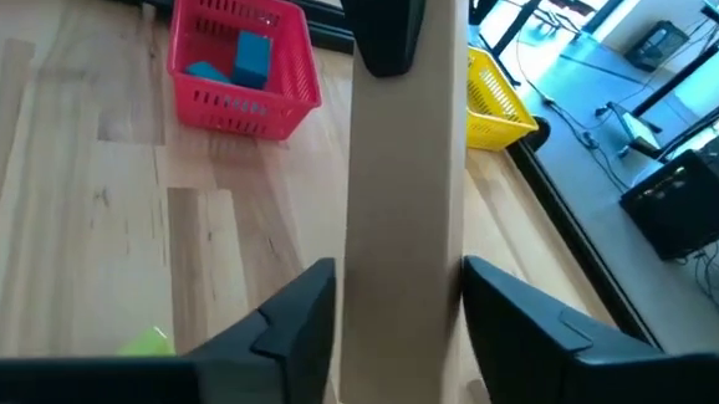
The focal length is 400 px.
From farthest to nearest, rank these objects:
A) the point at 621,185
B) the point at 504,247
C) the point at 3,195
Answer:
the point at 621,185
the point at 504,247
the point at 3,195

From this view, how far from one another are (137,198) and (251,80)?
0.154 metres

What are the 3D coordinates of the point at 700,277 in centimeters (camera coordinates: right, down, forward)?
(209.9, 46.7, 242.4)

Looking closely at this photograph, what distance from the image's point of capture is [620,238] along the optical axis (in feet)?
7.577

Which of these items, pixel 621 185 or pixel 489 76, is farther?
pixel 621 185

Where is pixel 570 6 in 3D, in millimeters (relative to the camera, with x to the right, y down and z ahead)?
(2048, -1898, 3868)

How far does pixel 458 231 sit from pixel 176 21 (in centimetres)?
29.7

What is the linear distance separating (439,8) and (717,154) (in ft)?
9.900

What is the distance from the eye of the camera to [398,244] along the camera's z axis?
0.098 m

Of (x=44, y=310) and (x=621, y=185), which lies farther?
(x=621, y=185)

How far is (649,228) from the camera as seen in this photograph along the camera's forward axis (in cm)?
246.3

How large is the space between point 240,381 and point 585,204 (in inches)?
105.88

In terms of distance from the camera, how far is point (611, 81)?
4064 millimetres

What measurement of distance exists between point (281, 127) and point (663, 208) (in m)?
2.819

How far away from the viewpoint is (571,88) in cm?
346.9

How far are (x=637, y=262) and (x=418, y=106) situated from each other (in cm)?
264.4

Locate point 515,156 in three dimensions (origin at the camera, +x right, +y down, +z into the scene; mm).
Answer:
(203, -60, 522)

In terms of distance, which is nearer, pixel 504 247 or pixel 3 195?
pixel 3 195

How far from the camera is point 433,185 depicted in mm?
95

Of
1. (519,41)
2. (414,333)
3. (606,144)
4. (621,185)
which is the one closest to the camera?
(414,333)

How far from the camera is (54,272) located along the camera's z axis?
22.2cm

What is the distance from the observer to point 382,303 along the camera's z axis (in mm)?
99

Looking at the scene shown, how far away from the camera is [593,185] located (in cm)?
256.6
